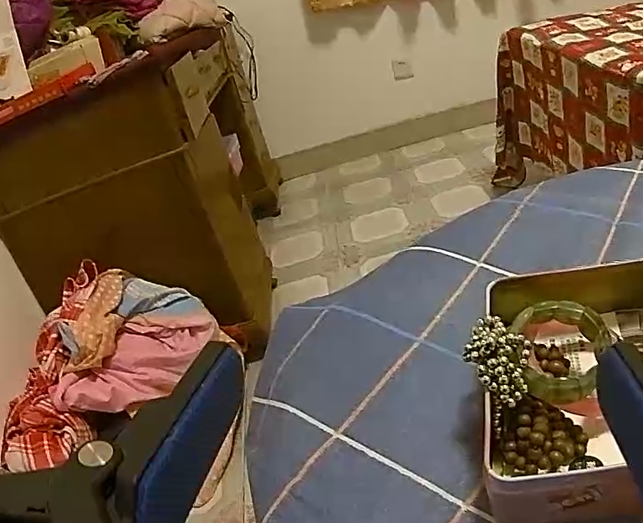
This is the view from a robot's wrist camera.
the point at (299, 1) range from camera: 6.6ft
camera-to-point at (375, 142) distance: 7.7ft
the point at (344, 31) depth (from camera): 6.9ft
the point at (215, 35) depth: 5.3ft
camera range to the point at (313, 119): 7.5ft
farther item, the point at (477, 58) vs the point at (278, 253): The point at (477, 58)
